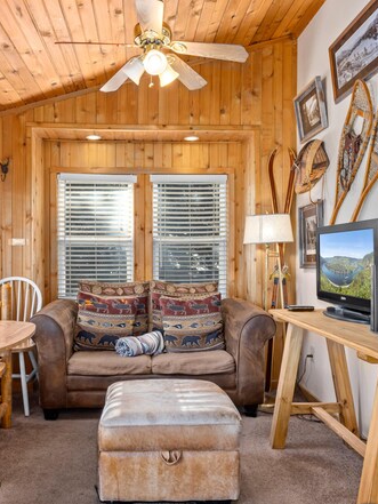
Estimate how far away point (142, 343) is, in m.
3.420
